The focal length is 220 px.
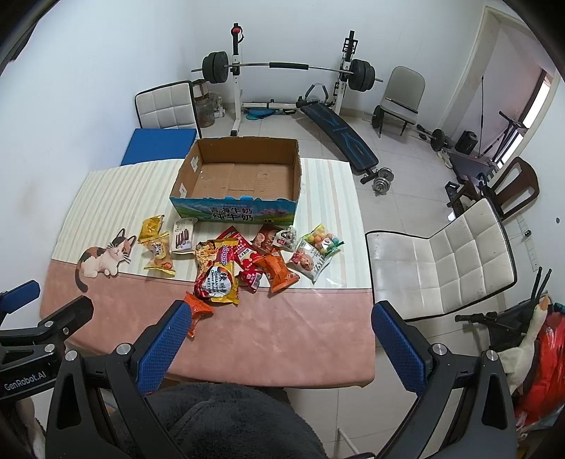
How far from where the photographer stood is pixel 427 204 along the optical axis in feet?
5.314

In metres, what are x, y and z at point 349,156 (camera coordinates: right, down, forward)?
(0.525, -0.674, 1.618)

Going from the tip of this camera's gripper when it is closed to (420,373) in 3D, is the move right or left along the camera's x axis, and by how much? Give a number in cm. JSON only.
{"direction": "right", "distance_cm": 5.4}

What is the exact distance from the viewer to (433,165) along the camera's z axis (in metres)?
1.912

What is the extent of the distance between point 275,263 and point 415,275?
2.356 feet

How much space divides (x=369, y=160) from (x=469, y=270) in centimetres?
125.0

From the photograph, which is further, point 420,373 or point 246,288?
point 246,288

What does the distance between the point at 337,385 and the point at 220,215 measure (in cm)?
54.8

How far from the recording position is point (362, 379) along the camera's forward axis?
1.491 feet

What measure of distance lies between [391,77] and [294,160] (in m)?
1.914

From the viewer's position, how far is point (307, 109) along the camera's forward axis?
1799 millimetres

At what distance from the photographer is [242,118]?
2.053 m

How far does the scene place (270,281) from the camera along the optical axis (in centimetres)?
56.3

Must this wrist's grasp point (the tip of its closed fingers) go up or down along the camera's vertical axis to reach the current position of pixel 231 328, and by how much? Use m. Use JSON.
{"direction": "down", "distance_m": 0.181}

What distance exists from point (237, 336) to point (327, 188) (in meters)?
0.532

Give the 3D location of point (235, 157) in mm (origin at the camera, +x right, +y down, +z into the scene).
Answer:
(-160, -277, 681)

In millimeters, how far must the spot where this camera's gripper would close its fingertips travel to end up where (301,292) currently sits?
440

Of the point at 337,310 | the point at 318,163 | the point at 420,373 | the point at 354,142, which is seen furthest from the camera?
the point at 354,142

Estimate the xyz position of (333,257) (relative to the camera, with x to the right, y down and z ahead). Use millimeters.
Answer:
(140, 48, 606)

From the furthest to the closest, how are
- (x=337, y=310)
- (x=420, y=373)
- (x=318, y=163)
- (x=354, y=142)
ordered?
(x=354, y=142), (x=318, y=163), (x=337, y=310), (x=420, y=373)

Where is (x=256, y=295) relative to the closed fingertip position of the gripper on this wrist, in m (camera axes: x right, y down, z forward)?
(-0.071, 0.104, 0.415)

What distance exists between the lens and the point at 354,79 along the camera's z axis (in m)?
1.414

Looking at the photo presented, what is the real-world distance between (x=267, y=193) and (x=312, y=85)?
180.2 cm

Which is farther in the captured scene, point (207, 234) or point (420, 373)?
point (207, 234)

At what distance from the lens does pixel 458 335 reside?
3.701 ft

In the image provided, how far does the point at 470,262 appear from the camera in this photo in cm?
67.7

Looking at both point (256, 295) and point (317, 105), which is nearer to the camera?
point (256, 295)
